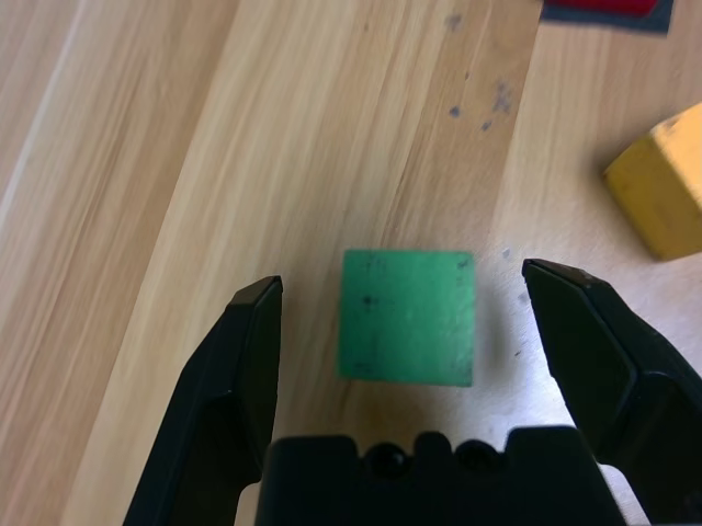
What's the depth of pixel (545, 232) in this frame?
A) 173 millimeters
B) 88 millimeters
A)
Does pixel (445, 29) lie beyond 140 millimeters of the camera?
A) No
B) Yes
B)
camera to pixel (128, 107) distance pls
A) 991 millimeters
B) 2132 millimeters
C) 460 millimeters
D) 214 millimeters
D)
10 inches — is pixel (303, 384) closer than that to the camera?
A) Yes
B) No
A)
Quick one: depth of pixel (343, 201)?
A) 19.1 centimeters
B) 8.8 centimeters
A)
